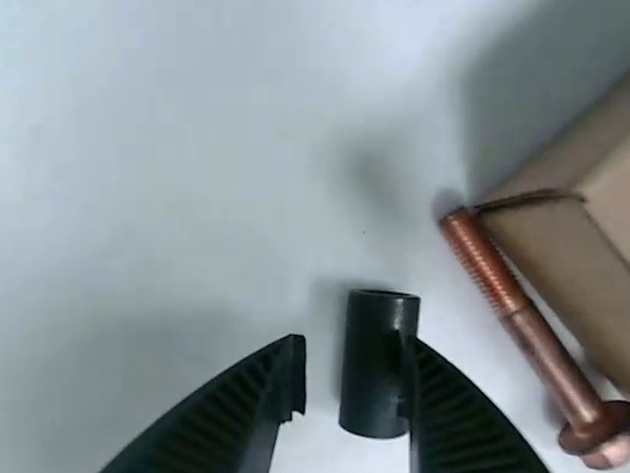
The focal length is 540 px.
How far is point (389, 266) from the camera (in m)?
0.139
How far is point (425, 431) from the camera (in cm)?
9.7
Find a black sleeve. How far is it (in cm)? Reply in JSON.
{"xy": [377, 362], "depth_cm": 12.7}
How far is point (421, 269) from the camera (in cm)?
14.0
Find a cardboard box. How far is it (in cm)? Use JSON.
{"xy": [613, 278], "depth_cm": 10.4}
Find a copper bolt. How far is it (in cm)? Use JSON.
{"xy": [530, 331], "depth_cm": 13.4}
